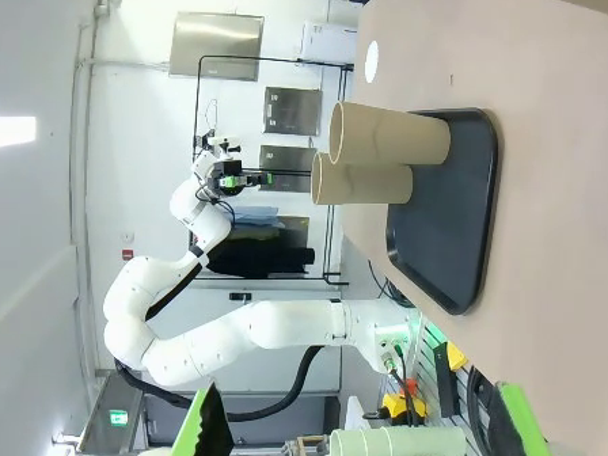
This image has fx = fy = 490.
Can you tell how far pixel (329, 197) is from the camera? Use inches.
Roughly 30.4 in from the viewpoint.
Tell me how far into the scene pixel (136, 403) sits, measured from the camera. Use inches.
It's about 183.6 in away.
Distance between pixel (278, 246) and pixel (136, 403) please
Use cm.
Around 222.9 cm.
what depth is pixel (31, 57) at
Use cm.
About 290.0 cm.
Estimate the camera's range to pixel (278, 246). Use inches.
About 174.8 in from the camera.
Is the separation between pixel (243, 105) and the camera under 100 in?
No
